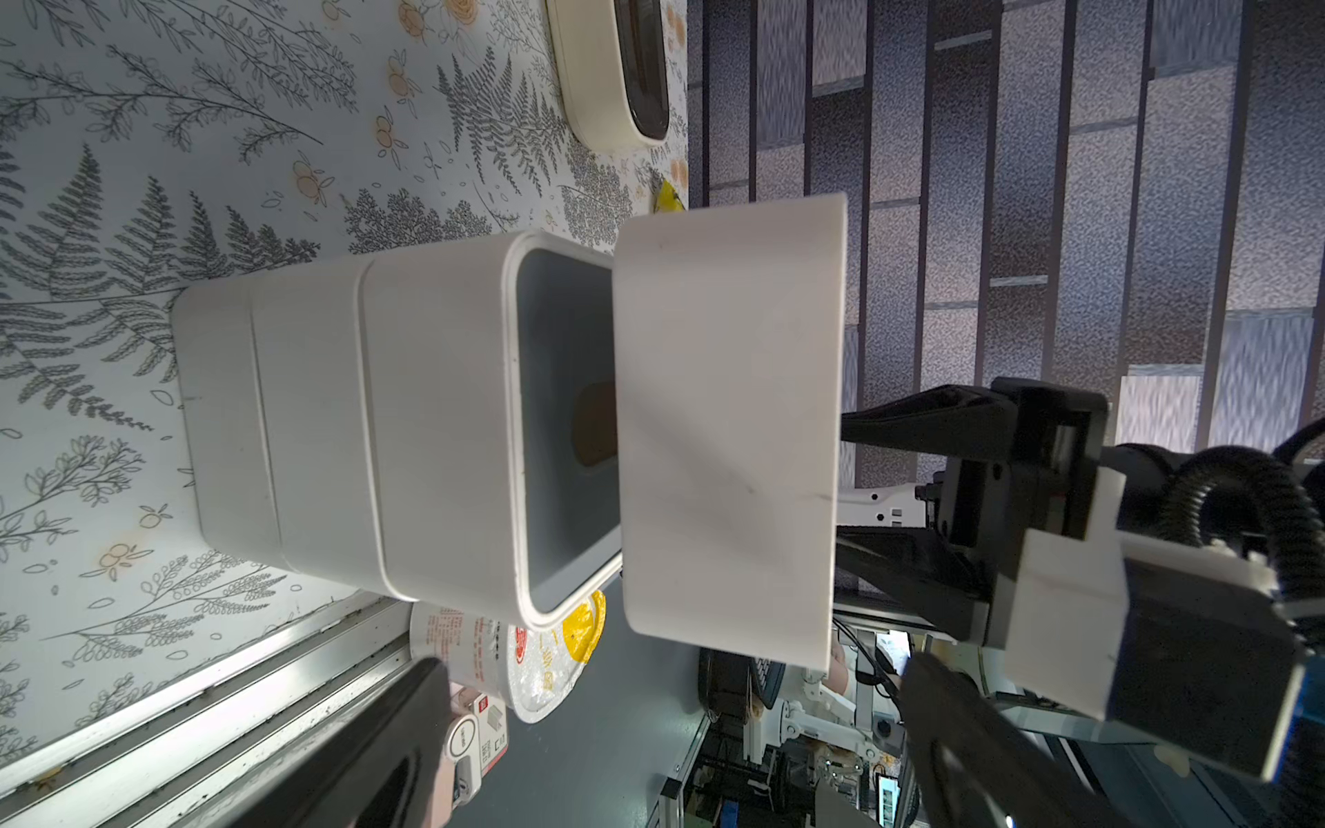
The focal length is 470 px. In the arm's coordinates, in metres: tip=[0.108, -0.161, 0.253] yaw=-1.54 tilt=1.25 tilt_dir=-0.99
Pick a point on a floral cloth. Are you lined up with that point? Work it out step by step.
Floral cloth: at (241, 136)
Going straight down, the gripper lands at: (102, 564)
Offset right in the image ≈ 0.034 m
Offset up in the image ≈ 0.177 m
Image right, in the arm's axes = (cos(yaw), sin(yaw)) = (cos(-1.54), sin(-1.54)) = (0.031, -1.000)
Image up, in the arm's axes = (-sin(yaw), cos(yaw)) = (1.000, 0.031)
Move = offset right × image right + offset up × image up = 0.034 × (0.031, -1.000) + 0.177 × (1.000, 0.031) = (0.178, -0.029) m
New position = tip + move = (0.108, -0.161) + (0.178, -0.029) = (0.286, -0.190) m
Distance to move = √(0.178² + (-0.029)²) = 0.180 m
Lined up (within 0.02 m)? 0.180 ≥ 0.02, so no
